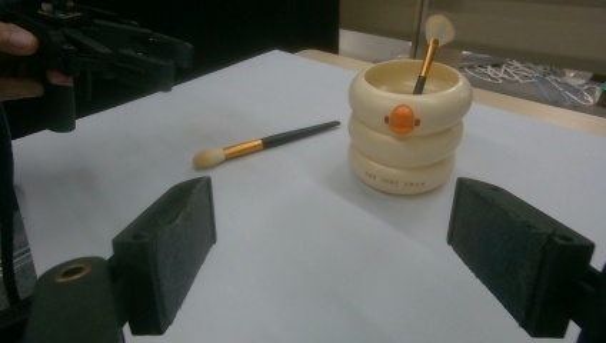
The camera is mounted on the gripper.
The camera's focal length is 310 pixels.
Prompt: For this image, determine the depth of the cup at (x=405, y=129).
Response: 9.3 inches

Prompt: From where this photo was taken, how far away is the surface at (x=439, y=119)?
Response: 9.3 inches

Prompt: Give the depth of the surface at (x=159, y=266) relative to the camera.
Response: 2.5 inches

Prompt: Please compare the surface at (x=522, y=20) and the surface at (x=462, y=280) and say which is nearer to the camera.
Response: the surface at (x=462, y=280)

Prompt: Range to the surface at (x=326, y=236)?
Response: 10.3 inches

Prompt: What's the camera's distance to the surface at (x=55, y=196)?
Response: 13.0 inches

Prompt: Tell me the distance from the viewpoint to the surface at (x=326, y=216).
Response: 11.0 inches

